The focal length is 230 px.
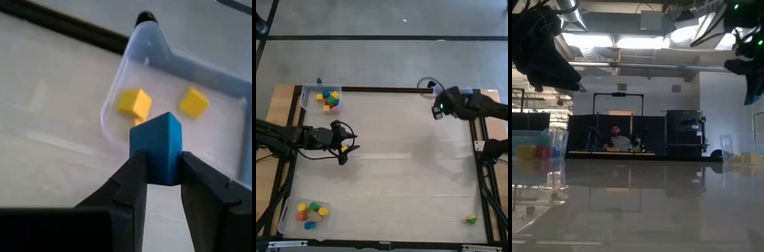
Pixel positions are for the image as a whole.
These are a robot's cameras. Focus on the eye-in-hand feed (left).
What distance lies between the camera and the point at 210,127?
1.027 feet

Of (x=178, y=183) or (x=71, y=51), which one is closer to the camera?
(x=178, y=183)

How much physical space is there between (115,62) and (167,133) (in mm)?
254

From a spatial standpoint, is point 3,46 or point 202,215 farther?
point 3,46

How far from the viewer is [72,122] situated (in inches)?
11.51

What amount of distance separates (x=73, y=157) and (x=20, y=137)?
0.223 ft

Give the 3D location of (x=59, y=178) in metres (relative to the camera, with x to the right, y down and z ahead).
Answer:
(-0.078, 0.062, 0.270)

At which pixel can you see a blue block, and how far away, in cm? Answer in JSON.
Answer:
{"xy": [156, 146], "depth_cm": 9.7}

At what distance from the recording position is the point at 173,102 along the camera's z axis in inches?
12.51

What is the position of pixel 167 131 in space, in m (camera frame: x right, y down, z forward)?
(0.018, 0.002, 0.095)

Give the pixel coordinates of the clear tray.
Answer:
[251,151]

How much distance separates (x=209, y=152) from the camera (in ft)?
0.99

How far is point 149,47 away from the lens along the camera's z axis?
0.32m

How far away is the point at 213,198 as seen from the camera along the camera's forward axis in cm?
6.6

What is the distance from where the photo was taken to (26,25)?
1.071 feet

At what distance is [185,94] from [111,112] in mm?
110

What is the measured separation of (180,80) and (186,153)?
0.821ft

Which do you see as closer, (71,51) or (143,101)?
(143,101)

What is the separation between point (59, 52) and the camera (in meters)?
0.32
